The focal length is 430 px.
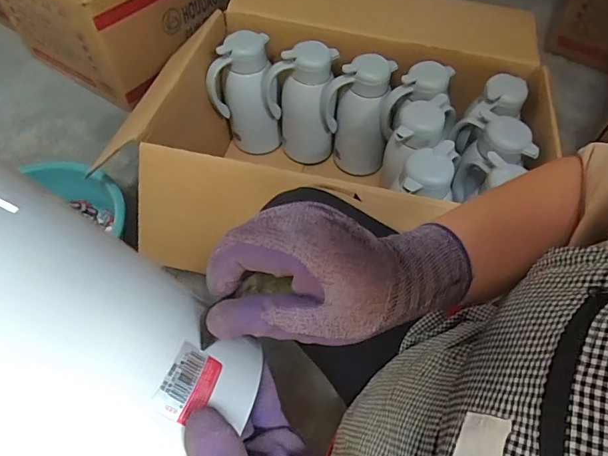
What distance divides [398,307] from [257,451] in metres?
0.113

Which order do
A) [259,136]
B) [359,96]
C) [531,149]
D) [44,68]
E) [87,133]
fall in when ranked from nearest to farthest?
1. [531,149]
2. [359,96]
3. [259,136]
4. [87,133]
5. [44,68]

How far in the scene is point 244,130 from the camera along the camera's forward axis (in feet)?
3.591

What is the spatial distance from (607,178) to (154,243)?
704mm

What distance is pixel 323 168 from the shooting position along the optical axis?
1124 millimetres

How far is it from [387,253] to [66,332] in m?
0.179

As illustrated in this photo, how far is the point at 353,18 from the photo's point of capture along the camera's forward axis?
3.101ft

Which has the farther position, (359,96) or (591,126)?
(591,126)

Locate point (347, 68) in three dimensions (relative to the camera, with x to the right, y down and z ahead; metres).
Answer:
(0.094, -0.341, 0.903)

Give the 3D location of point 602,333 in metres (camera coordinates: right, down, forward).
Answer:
(0.138, 0.049, 0.190)

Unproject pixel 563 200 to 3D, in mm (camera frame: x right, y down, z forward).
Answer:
(202, -22, 319)

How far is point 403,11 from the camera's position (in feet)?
3.130

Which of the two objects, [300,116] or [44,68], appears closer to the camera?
[300,116]

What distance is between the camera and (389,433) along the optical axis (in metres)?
0.347

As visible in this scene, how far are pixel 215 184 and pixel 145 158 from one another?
0.428 ft

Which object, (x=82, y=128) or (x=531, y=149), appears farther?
(x=82, y=128)

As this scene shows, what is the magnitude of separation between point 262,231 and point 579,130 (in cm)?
141.8

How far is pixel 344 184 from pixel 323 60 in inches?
14.21

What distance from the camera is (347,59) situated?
103.9 centimetres

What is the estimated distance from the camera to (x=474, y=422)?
0.226m

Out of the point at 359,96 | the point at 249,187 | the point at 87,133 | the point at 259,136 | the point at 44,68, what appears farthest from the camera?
the point at 44,68

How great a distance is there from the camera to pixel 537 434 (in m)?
0.190

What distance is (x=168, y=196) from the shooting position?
0.743 metres
